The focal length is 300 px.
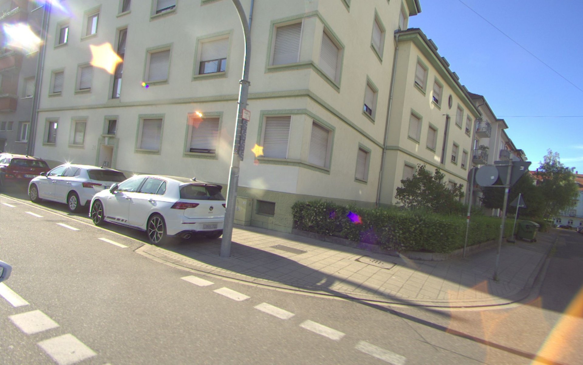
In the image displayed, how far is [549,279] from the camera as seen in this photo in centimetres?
899

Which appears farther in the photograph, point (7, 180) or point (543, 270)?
point (7, 180)

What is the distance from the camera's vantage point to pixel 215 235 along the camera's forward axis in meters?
6.78

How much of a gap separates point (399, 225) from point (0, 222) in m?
9.95

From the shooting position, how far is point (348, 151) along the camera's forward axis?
13.3 meters

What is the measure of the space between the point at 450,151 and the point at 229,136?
20.6m

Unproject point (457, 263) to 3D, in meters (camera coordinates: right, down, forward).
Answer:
(4.91, 2.08, 8.92)

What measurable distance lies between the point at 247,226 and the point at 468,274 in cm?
676

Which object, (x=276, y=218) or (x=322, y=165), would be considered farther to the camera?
(x=322, y=165)

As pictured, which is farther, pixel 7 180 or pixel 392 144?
pixel 392 144

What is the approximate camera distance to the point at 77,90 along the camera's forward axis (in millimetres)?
18194

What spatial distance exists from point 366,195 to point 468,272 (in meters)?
8.30

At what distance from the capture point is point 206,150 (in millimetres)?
12316

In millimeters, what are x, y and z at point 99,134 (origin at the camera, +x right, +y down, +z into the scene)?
(-10533, -2953, 16354)

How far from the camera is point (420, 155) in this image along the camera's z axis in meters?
20.1

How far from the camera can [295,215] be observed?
9542 millimetres

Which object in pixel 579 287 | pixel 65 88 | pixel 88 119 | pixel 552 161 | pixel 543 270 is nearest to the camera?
pixel 579 287

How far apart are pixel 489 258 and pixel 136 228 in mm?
11383

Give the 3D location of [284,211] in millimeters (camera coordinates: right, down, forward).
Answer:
(-262, 647, 9890)

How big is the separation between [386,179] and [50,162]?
836 inches

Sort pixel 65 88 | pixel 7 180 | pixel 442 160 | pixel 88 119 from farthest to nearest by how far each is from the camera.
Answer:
pixel 442 160
pixel 65 88
pixel 88 119
pixel 7 180

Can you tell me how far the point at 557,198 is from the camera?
64.0 meters

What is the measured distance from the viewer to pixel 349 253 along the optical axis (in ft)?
26.0
